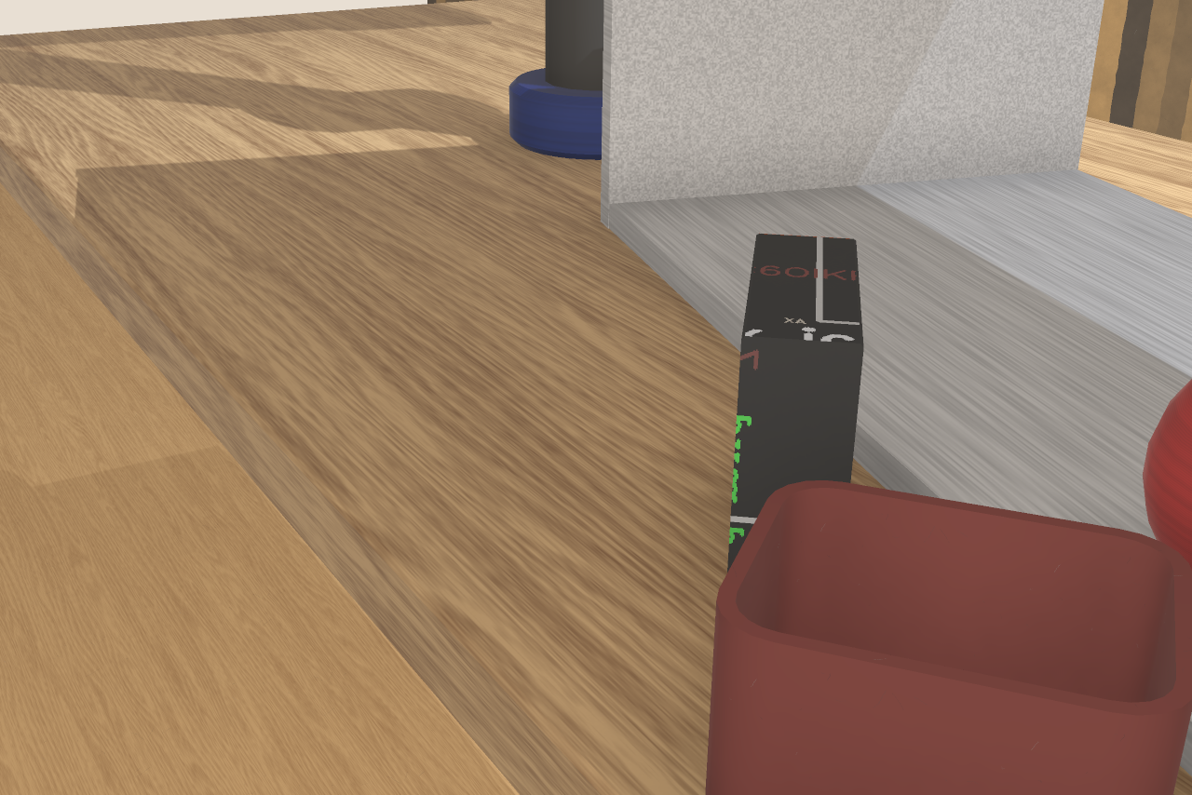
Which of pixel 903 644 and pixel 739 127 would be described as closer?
pixel 903 644

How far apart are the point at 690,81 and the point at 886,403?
0.821 feet

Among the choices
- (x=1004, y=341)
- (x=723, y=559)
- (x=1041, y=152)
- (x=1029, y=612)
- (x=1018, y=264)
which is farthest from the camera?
(x=1041, y=152)

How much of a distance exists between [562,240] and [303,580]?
63.84 inches

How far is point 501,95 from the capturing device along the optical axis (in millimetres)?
943

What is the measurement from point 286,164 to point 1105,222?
16.67 inches

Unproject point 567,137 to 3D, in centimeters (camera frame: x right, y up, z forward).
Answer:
(-1.6, 14.4, 78.5)

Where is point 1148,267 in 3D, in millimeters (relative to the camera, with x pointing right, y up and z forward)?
(231, 54, 593)

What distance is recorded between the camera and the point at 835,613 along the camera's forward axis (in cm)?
33.9

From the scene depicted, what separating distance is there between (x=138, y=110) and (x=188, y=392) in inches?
15.99

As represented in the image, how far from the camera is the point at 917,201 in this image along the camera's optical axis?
680mm

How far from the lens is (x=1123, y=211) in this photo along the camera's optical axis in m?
0.67

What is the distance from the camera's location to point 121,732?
1830mm

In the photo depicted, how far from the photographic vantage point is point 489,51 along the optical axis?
3.567 feet

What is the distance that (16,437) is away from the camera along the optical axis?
2619mm

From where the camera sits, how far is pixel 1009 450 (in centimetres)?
43.1

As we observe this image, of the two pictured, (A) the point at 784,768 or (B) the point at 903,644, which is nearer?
(A) the point at 784,768
